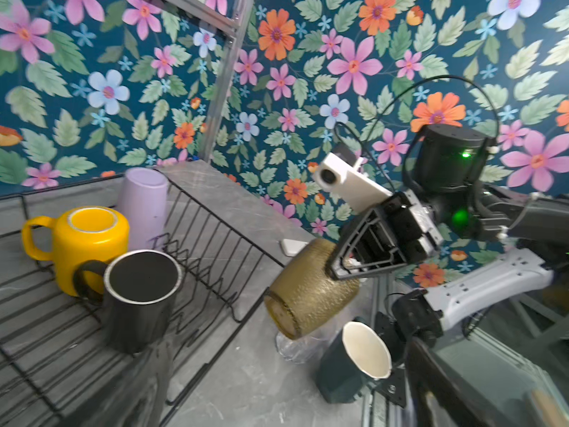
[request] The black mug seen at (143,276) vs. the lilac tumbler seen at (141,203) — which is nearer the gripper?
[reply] the black mug
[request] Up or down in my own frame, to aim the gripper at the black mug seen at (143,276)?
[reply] down
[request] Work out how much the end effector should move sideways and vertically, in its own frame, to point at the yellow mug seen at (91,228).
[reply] left by 24.9 centimetres, down by 6.2 centimetres
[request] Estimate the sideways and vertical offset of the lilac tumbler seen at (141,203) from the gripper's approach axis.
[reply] left by 22.6 centimetres, down by 6.2 centimetres
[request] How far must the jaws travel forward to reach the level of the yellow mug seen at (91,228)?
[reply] 20.7 centimetres
